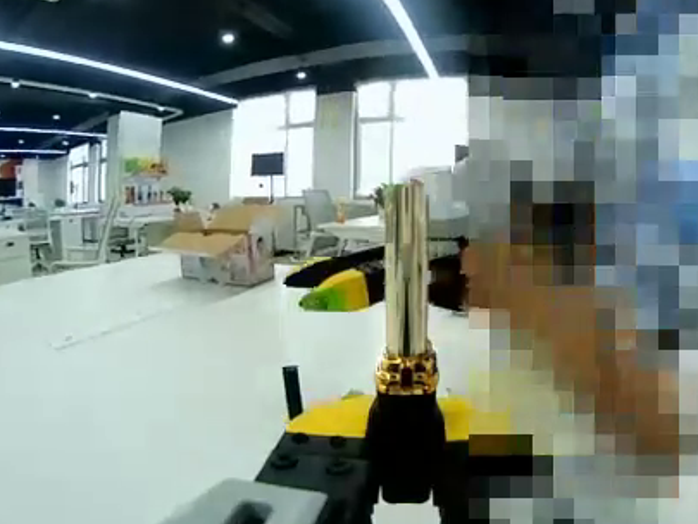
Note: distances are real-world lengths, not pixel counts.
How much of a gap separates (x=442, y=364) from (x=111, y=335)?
518 mm

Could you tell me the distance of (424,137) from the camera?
4524 mm

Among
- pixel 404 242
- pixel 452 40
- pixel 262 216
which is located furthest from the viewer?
pixel 452 40

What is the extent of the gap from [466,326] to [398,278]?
519 millimetres

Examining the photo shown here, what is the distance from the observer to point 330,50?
4.07 metres

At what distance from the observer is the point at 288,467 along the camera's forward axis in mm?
69

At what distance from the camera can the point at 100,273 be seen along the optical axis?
92.1 centimetres

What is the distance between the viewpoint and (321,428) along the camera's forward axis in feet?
0.28

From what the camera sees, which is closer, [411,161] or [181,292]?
[181,292]

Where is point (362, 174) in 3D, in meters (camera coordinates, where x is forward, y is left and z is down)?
(4.937, -0.179, -1.198)

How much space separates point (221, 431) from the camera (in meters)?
0.31

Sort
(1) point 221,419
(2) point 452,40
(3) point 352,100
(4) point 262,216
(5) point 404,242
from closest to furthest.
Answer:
(5) point 404,242, (1) point 221,419, (4) point 262,216, (2) point 452,40, (3) point 352,100

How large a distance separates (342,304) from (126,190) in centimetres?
469.8

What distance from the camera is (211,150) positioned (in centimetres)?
578.9

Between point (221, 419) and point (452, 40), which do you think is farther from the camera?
point (452, 40)

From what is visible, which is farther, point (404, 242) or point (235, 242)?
point (235, 242)

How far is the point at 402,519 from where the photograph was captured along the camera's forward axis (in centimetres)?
20.6

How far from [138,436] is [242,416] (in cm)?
11.3

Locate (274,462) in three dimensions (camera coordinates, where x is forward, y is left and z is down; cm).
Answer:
(7.0, 1.7, 4.4)

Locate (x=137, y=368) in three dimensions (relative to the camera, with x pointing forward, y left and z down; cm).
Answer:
(41.4, 28.7, 14.6)

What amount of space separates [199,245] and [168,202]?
4174 millimetres

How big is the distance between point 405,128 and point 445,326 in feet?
14.79

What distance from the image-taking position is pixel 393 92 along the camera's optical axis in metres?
4.63
